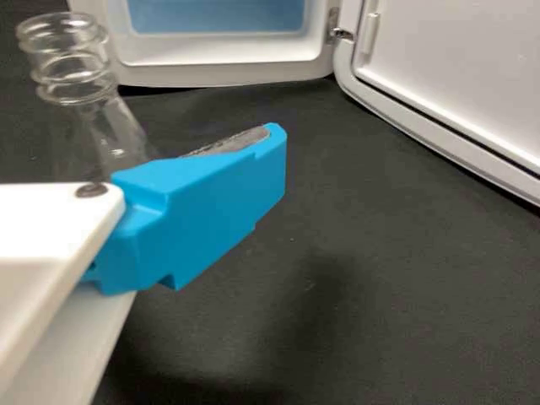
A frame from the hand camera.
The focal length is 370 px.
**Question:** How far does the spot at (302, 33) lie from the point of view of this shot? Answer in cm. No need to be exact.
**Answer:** That's 43cm.

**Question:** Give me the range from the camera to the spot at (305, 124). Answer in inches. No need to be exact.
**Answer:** Looks like 14in.

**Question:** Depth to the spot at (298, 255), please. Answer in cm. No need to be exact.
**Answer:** 24cm, roughly.

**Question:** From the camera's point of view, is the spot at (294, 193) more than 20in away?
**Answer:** no

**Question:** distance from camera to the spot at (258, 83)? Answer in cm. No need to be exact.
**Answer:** I'd estimate 40cm.

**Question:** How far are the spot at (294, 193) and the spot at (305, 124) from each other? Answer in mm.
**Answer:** About 96mm apart.

